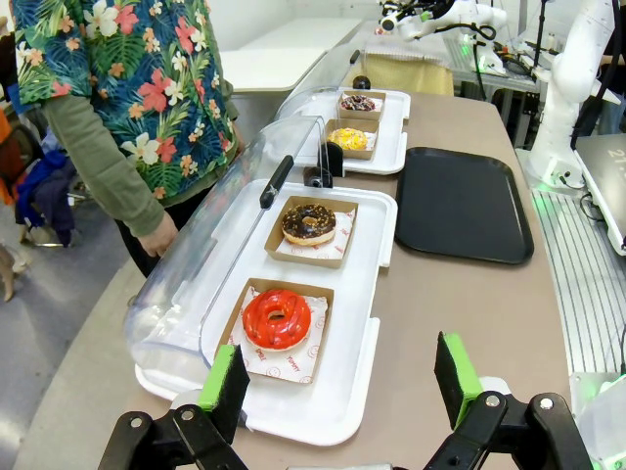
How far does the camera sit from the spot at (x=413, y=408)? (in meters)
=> 0.393 meters
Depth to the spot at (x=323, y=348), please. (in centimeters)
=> 45.6 centimeters
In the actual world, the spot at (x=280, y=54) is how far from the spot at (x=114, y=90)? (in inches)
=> 45.9 inches
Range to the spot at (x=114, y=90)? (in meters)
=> 0.533 meters
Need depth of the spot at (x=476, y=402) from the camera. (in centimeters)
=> 8.9 centimeters
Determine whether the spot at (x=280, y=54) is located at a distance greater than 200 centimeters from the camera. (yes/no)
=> No
